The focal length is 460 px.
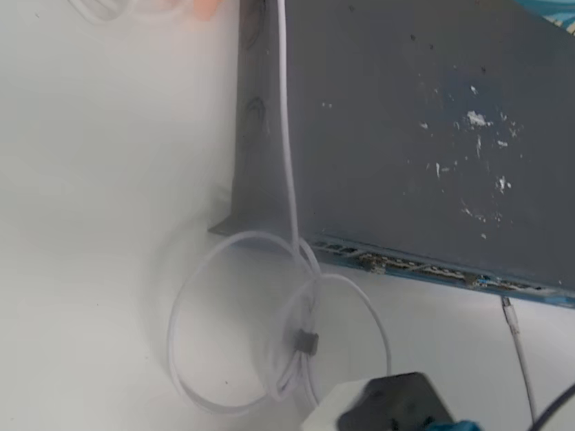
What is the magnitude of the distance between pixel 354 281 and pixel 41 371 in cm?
24.5

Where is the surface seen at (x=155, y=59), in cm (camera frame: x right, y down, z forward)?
(-9.8, -10.7, 33.3)

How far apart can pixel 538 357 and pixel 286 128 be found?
1.150 ft

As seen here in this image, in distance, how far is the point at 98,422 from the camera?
245 millimetres

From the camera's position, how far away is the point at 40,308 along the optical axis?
242mm

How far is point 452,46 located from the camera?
18.50 inches

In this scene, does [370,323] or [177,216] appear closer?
[177,216]

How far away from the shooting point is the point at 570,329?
1.785ft

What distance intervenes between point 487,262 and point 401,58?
6.79 inches

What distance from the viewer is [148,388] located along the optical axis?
26.8cm

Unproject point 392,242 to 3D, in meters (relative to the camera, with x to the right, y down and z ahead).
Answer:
(0.072, 0.019, 0.359)

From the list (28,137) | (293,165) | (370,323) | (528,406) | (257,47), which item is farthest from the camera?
(528,406)

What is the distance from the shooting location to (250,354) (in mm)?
316

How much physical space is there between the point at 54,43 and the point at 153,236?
13.8 cm

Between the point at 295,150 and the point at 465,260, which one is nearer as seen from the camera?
the point at 295,150

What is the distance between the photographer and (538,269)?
454mm

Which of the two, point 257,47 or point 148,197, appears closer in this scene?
point 148,197

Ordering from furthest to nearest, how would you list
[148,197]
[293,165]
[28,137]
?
[293,165], [148,197], [28,137]

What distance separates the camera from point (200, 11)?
355 mm

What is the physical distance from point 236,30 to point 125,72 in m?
0.109

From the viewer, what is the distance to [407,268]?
0.404 meters

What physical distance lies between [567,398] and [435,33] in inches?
13.75

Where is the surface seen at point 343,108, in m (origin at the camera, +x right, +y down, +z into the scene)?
(0.038, -0.074, 0.367)
